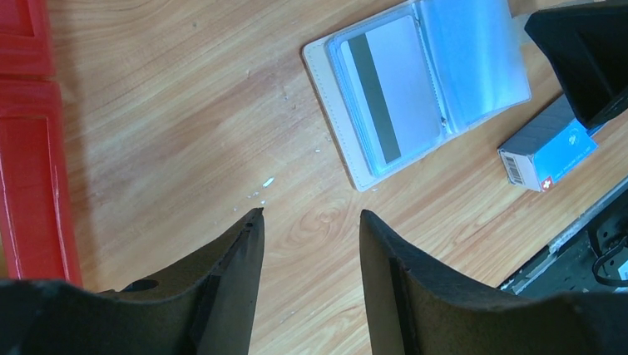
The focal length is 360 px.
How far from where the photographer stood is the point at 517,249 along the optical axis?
0.330 m

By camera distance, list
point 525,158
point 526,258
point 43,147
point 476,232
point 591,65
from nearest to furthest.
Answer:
point 43,147 → point 591,65 → point 525,158 → point 476,232 → point 526,258

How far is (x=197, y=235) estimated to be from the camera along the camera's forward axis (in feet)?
0.733

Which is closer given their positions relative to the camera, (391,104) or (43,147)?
(43,147)

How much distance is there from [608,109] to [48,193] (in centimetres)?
27.0

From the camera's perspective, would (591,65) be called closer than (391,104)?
Yes

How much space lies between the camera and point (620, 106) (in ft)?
0.575

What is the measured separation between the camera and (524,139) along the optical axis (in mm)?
282

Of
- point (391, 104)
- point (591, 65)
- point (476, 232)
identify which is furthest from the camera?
point (476, 232)

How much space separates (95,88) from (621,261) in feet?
1.629

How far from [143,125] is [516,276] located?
340 mm

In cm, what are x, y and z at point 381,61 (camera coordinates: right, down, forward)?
(4.3, -7.4, 22.9)

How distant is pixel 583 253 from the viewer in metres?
0.361

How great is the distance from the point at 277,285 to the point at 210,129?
117 mm

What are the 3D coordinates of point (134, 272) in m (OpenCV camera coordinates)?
(-0.108, 0.057, 0.215)

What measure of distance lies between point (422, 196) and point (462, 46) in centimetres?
11.2

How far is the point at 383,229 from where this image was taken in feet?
0.391

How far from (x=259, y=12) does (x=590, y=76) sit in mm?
186

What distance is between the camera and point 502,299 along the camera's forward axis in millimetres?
64

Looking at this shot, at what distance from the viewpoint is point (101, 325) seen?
1.59 inches

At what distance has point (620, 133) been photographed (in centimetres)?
34.2

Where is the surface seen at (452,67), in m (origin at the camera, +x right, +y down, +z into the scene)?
(0.097, -0.077, 0.250)

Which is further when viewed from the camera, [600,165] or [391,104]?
[600,165]
